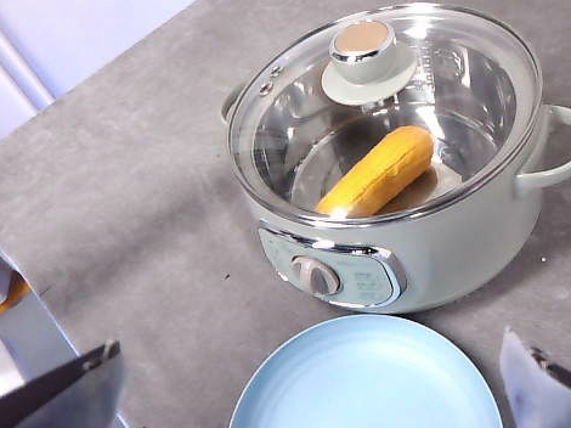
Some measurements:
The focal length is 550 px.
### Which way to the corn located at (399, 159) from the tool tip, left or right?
right

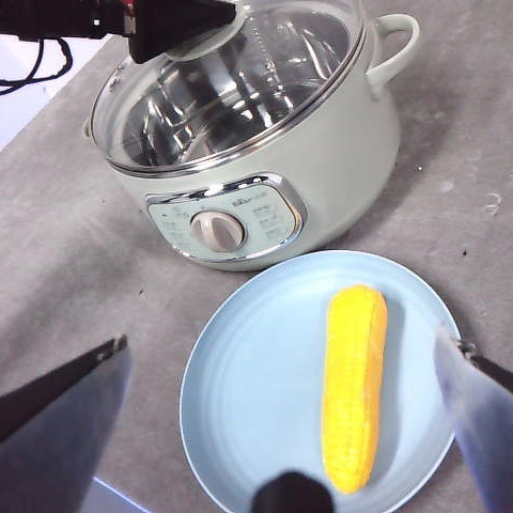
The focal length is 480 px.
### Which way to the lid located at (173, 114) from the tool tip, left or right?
left

